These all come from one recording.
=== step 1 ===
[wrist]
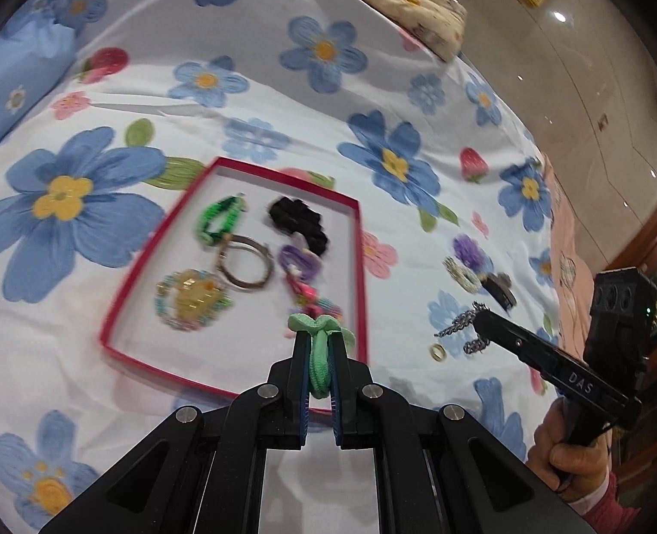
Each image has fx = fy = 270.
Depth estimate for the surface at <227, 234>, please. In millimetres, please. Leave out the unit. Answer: 251
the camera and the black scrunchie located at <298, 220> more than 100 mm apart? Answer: Yep
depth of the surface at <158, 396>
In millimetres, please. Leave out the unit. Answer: 148
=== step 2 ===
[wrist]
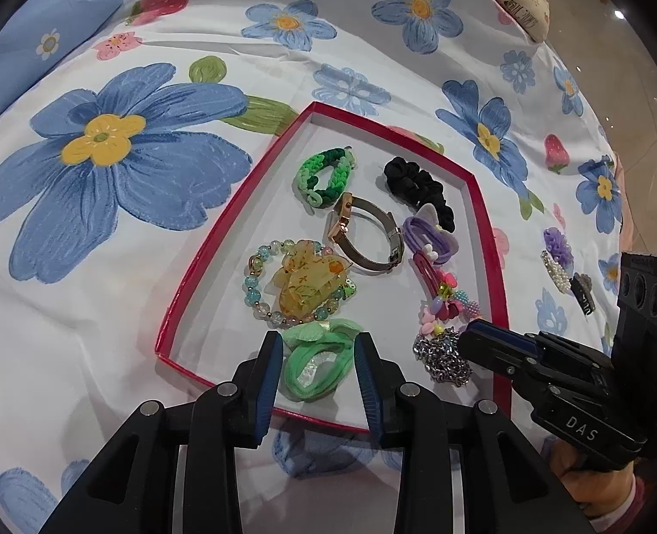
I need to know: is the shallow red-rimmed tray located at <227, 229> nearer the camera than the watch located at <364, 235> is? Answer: Yep
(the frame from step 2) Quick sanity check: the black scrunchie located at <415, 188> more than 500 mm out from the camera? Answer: Nope
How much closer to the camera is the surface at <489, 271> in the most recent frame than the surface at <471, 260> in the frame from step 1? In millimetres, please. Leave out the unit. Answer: 263
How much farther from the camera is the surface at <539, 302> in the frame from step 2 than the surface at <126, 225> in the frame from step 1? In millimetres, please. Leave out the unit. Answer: 46
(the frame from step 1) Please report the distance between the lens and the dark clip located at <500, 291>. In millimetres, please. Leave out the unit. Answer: 446
